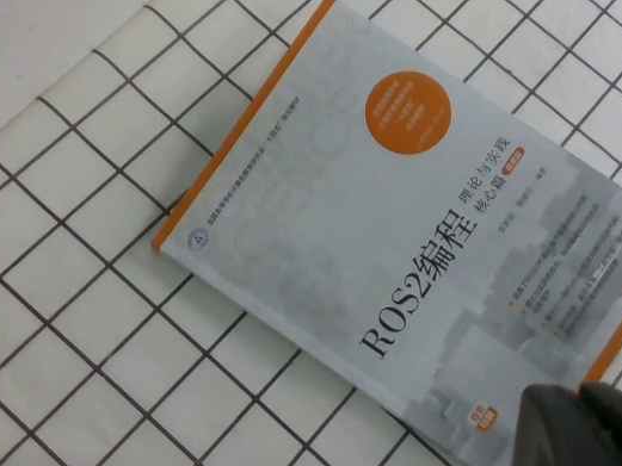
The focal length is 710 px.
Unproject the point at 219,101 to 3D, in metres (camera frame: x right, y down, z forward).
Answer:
(-0.061, -0.088, 0.478)

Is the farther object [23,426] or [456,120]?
[456,120]

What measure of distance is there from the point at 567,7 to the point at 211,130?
28.7 cm

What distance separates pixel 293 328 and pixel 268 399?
0.146 feet

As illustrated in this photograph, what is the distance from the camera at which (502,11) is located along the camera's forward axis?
537 millimetres

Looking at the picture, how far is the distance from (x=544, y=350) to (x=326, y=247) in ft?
0.481

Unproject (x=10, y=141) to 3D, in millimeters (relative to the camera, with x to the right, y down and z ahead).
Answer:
(-186, -57, 445)

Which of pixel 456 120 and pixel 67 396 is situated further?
pixel 456 120

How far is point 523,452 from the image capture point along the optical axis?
10.6cm

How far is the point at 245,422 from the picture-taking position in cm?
41.3

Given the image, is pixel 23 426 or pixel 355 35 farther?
pixel 355 35

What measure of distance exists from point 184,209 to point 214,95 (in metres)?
0.090

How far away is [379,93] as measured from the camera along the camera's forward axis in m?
0.477

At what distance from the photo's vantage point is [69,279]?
425 mm

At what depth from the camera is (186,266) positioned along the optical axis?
42.6cm

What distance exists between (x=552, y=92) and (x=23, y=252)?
374mm

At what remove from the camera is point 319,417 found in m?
0.421

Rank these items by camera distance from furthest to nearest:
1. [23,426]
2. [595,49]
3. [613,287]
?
[595,49] > [613,287] > [23,426]

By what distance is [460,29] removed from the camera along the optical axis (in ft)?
1.727

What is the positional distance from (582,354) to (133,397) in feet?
0.886

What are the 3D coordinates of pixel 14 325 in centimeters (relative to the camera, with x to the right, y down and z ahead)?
(-17.1, 5.4, 41.1)

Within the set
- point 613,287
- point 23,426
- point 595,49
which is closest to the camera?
point 23,426

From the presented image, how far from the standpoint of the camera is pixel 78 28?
0.440 m
